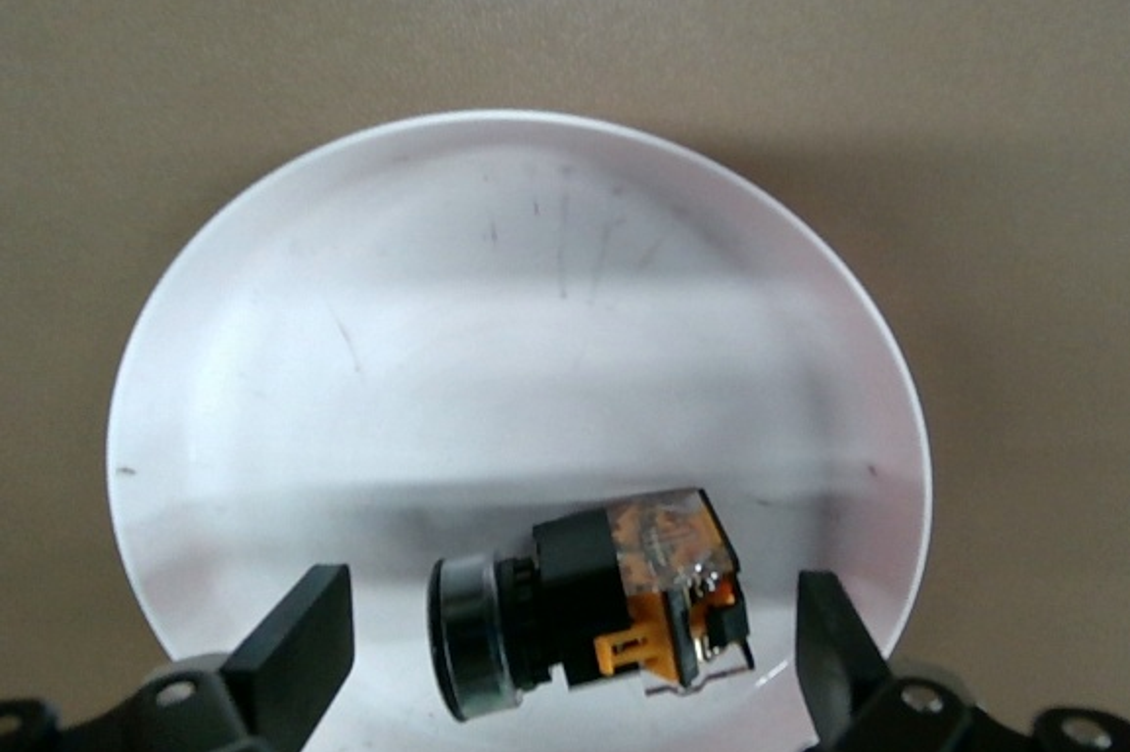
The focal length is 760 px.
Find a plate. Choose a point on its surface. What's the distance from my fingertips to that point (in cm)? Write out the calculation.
Where the fingertips would meet: pixel (582, 589), depth ≈ 16.4 cm
Plate: pixel (472, 328), depth ≈ 17.6 cm
Forward = object depth − fingertip depth = 17.6 − 16.4 = 1.2 cm
Right of the fingertips ≈ -2.6 cm
Down from the fingertips ≈ -5.6 cm
Total distance = √(forward² + right² + down²) = √(1.2² + (-2.6)² + (-5.6)²) = 6.3 cm
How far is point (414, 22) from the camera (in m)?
0.16
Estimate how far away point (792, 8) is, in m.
0.16
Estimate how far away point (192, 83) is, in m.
0.16
